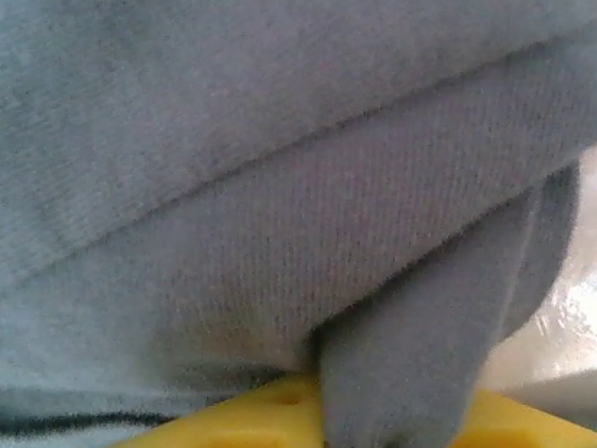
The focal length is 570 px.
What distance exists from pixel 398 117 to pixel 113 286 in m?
0.040

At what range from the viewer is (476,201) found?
6.4 cm

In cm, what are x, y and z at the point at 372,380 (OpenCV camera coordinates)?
(0.9, 1.8, 6.8)

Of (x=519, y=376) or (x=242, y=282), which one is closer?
(x=242, y=282)

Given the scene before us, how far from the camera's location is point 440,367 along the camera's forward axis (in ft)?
0.218

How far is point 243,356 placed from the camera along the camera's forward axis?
0.078 m

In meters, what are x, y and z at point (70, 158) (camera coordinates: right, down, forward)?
(-0.026, -0.008, 0.069)

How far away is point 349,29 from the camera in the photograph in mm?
60

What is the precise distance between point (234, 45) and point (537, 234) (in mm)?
46

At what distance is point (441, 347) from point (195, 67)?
0.043 meters

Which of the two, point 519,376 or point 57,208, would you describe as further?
point 519,376

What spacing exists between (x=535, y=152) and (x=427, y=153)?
0.043 ft

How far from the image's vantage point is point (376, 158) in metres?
0.064

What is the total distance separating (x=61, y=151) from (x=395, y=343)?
45mm

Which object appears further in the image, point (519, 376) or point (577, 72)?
point (519, 376)

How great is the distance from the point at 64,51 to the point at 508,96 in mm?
51

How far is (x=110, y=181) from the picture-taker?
6.8cm

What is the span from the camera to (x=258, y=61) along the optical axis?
6.2 cm

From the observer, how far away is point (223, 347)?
2.97 inches

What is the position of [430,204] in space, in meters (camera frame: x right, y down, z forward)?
(0.015, -0.002, 0.064)

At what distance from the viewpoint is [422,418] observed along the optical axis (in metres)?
0.066
